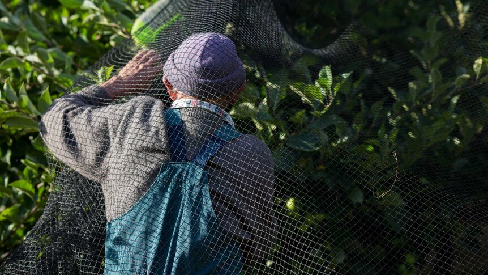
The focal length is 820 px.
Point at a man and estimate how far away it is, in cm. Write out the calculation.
Position in the image: (145, 138)
Edges: (64, 96), (273, 184)
Apparent size = √((273 − 64)² + (184 − 96)²) = 227 px
Actual size ≈ 57.9 cm
Distance from the camera = focal length × actual size ÷ apparent size = 820 × 57.9 ÷ 227 = 209.2 cm
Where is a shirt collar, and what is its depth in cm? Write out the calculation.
Position in the image: (202, 106)
Edges: (173, 101), (231, 117)
Apparent size = √((231 − 173)² + (117 − 101)²) = 60 px
Actual size ≈ 15.4 cm
Distance from the camera = focal length × actual size ÷ apparent size = 820 × 15.4 ÷ 60 = 210.5 cm
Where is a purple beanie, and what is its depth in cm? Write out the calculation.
Position in the image: (205, 66)
Edges: (164, 66), (243, 66)
Apparent size = 243 − 164 = 79 px
Actual size ≈ 20.2 cm
Distance from the camera = focal length × actual size ÷ apparent size = 820 × 20.2 ÷ 79 = 209.7 cm
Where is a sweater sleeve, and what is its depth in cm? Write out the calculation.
Position in the image: (89, 128)
Edges: (48, 148), (153, 97)
Apparent size = √((153 − 48)² + (148 − 97)²) = 117 px
Actual size ≈ 30.5 cm
Distance from the camera = focal length × actual size ÷ apparent size = 820 × 30.5 ÷ 117 = 213.8 cm
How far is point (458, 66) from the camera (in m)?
2.849
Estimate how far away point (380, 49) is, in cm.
293.6
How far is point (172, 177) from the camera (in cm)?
203.2
